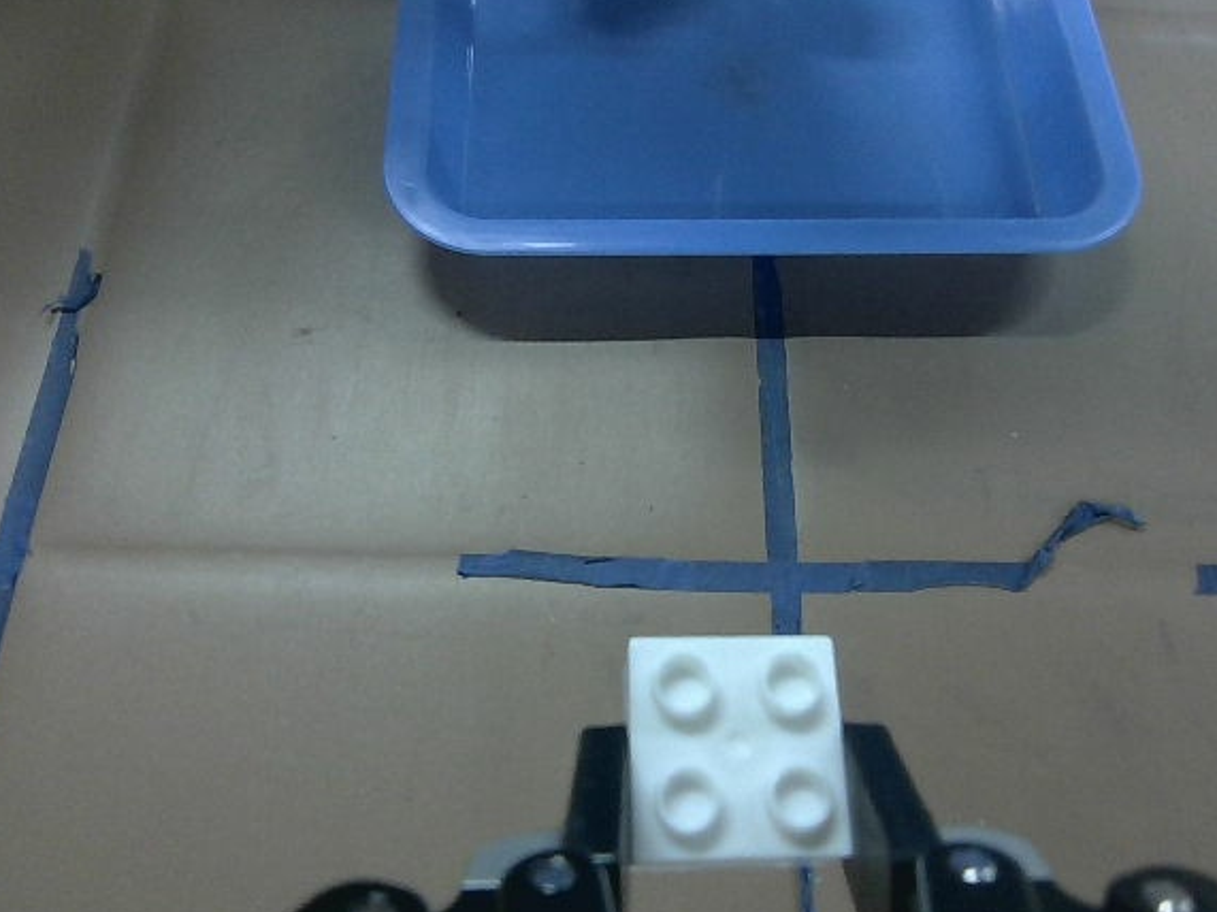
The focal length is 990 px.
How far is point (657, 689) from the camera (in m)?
0.15
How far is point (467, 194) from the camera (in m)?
0.37
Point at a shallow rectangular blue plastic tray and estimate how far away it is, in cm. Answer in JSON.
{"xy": [849, 84], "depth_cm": 40.1}
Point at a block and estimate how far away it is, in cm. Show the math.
Location: (734, 717)
Edge pixels: (736, 638), (741, 862)
Span in pixels = √((741 - 736)² + (862 - 638)²) = 224 px
Actual span ≈ 3.2 cm
Depth = focal length · actual span / span in pixels = 990 · 3.2 / 224 = 14.1 cm
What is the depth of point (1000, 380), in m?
0.35
